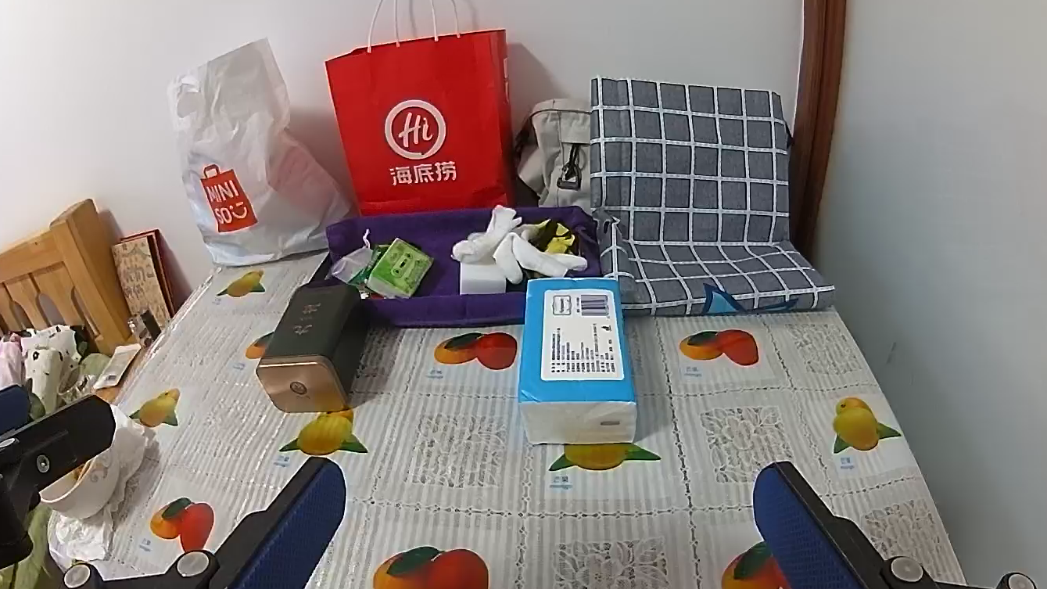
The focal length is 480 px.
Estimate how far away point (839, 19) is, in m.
0.529
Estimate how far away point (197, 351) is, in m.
0.492
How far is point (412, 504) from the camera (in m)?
0.343
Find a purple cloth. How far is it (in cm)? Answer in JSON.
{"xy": [438, 302], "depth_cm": 48.7}
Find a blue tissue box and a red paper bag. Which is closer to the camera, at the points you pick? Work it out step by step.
Blue tissue box: pixel (577, 393), depth ~ 35.5 cm
Red paper bag: pixel (421, 107), depth ~ 57.0 cm
Depths: 35.5 < 57.0
Closer: blue tissue box
